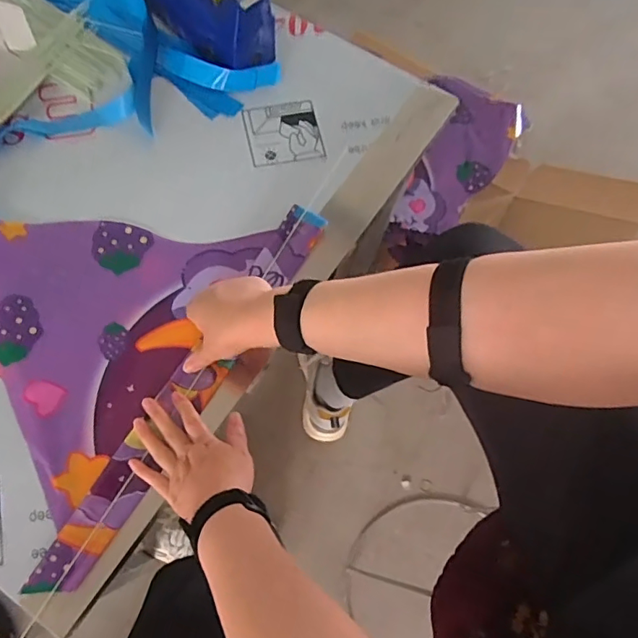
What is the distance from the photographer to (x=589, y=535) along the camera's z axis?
0.522 meters

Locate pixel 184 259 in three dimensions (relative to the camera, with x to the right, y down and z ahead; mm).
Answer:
(-163, -67, 598)

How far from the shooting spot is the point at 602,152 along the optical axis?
132.4 centimetres

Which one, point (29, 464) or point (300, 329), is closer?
point (300, 329)

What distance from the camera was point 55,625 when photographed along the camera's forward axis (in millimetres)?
415

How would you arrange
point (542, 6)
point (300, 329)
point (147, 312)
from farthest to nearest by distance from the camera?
point (542, 6)
point (147, 312)
point (300, 329)

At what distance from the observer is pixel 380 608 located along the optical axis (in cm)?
83.7

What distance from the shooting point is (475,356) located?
14.27 inches

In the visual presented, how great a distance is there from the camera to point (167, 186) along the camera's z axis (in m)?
0.629

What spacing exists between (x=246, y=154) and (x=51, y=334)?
32.7 cm

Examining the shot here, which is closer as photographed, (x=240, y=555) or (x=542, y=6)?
(x=240, y=555)

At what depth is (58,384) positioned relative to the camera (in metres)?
0.511

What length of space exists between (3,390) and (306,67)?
22.01 inches

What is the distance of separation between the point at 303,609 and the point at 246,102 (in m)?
0.613

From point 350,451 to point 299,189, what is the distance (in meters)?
0.528

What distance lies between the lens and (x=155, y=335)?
0.549 metres

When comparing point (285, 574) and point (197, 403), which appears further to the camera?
point (197, 403)

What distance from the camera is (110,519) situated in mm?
461

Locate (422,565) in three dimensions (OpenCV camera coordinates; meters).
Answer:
(0.180, 0.443, 0.891)

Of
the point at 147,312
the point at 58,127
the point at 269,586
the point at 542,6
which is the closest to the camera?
the point at 269,586

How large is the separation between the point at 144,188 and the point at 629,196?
3.221ft

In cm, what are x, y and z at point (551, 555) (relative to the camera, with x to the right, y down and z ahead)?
(23.1, 24.3, 52.8)

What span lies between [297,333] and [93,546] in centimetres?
28.7
